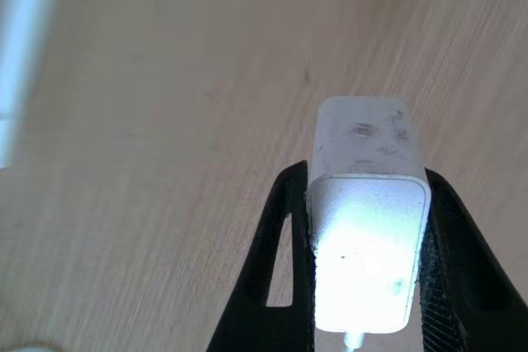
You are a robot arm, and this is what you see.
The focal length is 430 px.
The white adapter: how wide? about 1.1 inches
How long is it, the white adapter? about 2.7 inches
